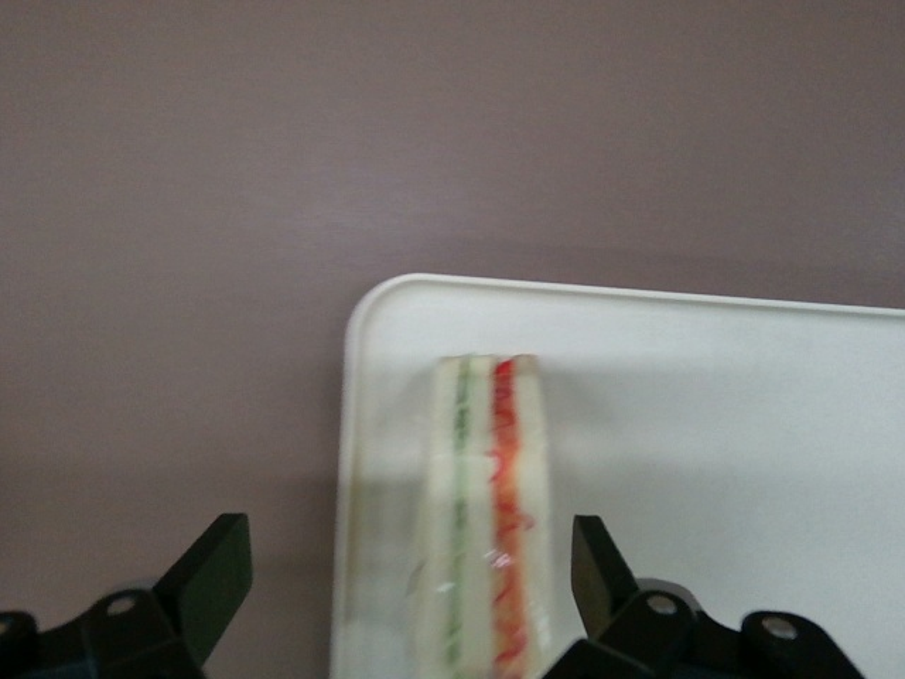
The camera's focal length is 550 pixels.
Is the sandwich on the gripper's line, within 0.02 m? Answer yes or no.
No
gripper to the tray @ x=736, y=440: go left or go right?
Right
Tool tip moves 0.2 m along its heading. Still short of the tray afterwards? Answer yes or no.
No
